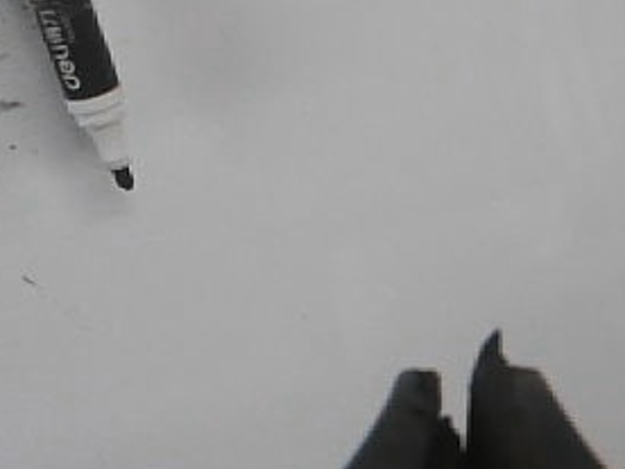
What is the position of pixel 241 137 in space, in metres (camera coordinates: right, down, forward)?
(-0.021, -0.029, 0.340)

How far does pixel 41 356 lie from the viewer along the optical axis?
0.365m

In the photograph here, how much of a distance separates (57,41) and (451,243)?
145 millimetres

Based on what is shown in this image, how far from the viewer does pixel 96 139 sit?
12.18 inches

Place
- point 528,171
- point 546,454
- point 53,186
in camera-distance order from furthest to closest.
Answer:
point 528,171 > point 53,186 > point 546,454

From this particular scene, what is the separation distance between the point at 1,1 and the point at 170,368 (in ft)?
0.422

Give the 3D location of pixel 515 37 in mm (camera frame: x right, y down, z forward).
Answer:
(63, -61, 339)

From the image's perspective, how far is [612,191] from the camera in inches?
14.67

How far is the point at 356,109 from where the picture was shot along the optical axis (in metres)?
0.342

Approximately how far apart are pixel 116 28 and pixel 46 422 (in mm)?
134

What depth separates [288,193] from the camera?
352mm

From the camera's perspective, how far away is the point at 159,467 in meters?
0.393

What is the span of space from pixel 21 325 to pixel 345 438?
11.8 centimetres

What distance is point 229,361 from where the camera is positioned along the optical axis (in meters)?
0.378

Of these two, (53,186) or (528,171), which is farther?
(528,171)

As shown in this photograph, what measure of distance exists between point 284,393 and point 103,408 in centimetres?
5.8

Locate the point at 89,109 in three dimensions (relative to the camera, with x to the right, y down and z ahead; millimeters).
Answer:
(-57, -33, 301)

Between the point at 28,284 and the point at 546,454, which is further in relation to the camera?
the point at 28,284

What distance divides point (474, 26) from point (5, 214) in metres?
0.149

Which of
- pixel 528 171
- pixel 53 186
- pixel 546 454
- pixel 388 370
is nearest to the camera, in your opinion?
pixel 546 454

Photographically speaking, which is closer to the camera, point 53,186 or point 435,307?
point 53,186

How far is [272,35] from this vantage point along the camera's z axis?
32.7 centimetres

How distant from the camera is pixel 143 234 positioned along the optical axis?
1.150 ft
